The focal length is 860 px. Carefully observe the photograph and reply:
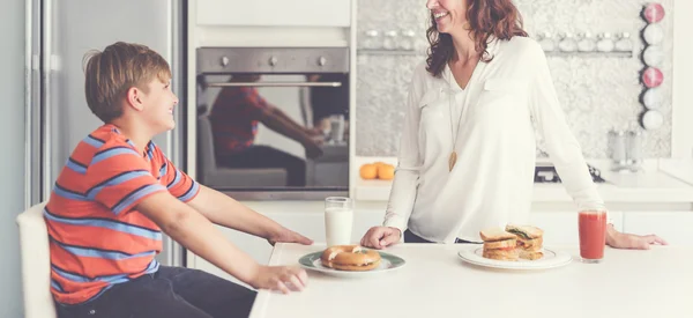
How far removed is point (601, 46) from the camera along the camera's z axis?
12.3ft

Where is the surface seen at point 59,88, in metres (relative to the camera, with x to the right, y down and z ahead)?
(-0.99, -0.24, 2.96)

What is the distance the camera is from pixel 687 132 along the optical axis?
381cm

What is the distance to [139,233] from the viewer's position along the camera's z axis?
1.75 meters

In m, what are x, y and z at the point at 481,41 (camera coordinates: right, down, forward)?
(0.34, -0.30, 2.17)

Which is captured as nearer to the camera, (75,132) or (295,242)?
(295,242)

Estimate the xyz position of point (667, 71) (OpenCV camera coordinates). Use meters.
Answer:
(1.41, -0.39, 3.78)

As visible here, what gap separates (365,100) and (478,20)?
165 centimetres

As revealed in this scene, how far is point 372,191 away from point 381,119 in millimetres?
631

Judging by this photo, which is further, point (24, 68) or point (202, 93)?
point (202, 93)

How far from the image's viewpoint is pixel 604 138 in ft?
12.6

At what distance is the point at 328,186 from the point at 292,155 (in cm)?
19

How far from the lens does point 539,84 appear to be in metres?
2.10

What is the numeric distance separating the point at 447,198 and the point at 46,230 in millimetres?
977

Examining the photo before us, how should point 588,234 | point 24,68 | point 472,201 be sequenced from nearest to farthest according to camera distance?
point 588,234, point 472,201, point 24,68

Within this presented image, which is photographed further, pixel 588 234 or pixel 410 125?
pixel 410 125

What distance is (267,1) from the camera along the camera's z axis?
330cm

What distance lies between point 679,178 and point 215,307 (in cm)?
239

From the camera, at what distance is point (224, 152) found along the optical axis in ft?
10.9

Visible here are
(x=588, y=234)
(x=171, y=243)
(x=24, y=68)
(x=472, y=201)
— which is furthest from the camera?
(x=171, y=243)

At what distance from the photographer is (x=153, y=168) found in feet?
6.34

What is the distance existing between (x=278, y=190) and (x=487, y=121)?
4.58ft

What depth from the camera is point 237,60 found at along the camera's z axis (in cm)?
330
